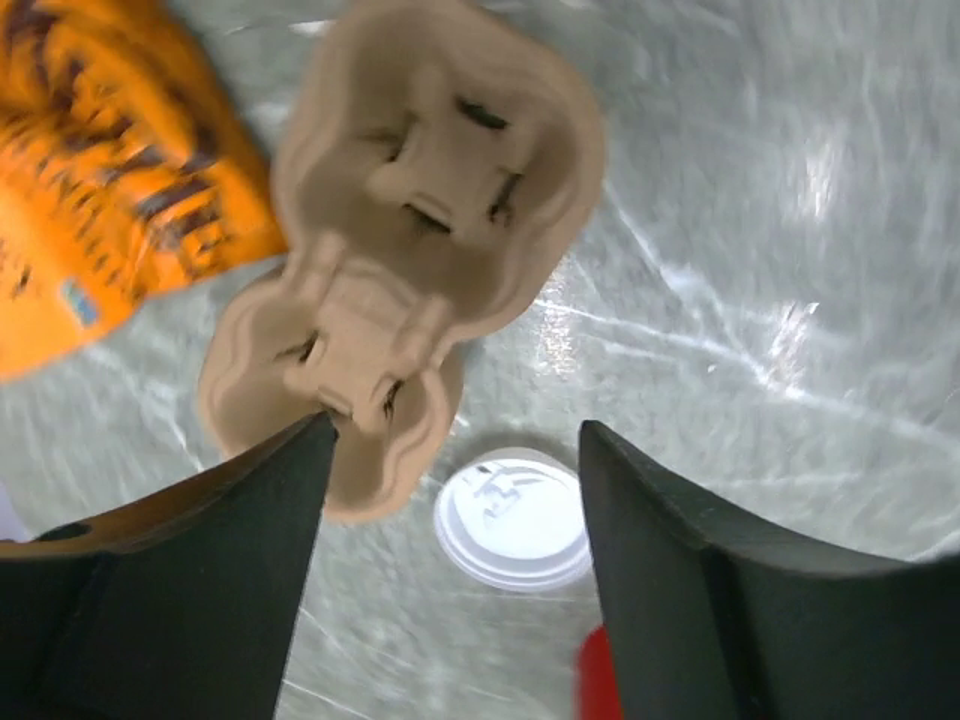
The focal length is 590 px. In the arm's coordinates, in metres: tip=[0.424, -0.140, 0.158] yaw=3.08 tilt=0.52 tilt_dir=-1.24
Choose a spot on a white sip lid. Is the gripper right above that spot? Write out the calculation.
White sip lid: at (507, 516)
Where the gripper would land: (508, 332)
Error right in the image ~ -0.010 m
Error up in the image ~ -0.135 m
Image right, in the arm's axes = (cos(yaw), sin(yaw)) = (cos(3.08), sin(3.08)) = (-0.998, 0.062)
Image up, in the arm's axes = (-sin(yaw), cos(yaw)) = (-0.062, -0.998)
Move = error right * image right + error up * image up = -0.010 * (-0.998, 0.062) + (-0.135) * (-0.062, -0.998) = (0.018, 0.134) m
Goal = tip + move = (0.424, -0.140) + (0.018, 0.134) = (0.442, -0.006) m
Length of the move = sqrt(0.018**2 + 0.134**2) = 0.135 m
Lined up (within 0.02 m)? 0.135 >= 0.02, so no
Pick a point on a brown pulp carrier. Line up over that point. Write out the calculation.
Brown pulp carrier: at (438, 171)
Where the gripper would land: (508, 332)
Error right in the image ~ -0.037 m
Error up in the image ~ 0.054 m
Image right, in the arm's axes = (cos(yaw), sin(yaw)) = (cos(3.08), sin(3.08)) = (-0.998, 0.062)
Image up, in the arm's axes = (-sin(yaw), cos(yaw)) = (-0.062, -0.998)
Move = error right * image right + error up * image up = -0.037 * (-0.998, 0.062) + 0.054 * (-0.062, -0.998) = (0.034, -0.056) m
Goal = tip + move = (0.424, -0.140) + (0.034, -0.056) = (0.458, -0.196) m
Length of the move = sqrt(0.034**2 + (-0.056)**2) = 0.066 m
Lined up before moving (within 0.02 m)? 0.066 >= 0.02, so no
